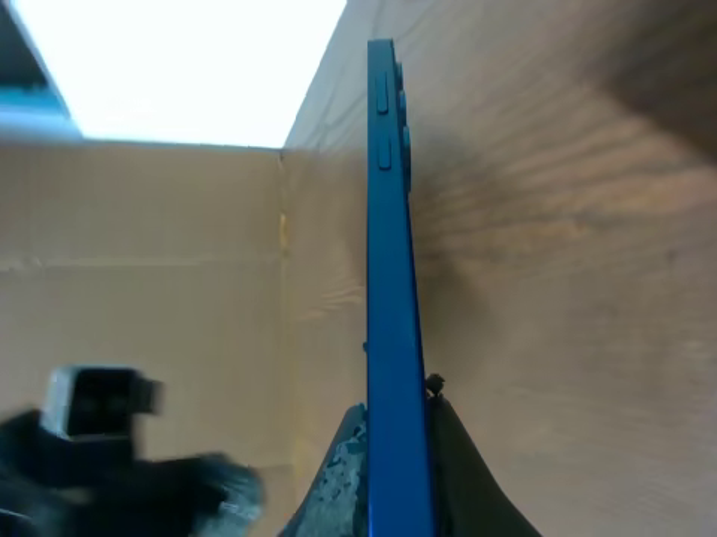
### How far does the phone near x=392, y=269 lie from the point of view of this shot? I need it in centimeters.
That's 8.7 centimeters.

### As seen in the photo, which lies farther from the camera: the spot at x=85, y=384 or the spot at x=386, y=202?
The more distant is the spot at x=85, y=384.

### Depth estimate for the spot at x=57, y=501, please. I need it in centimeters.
26.8 centimeters.

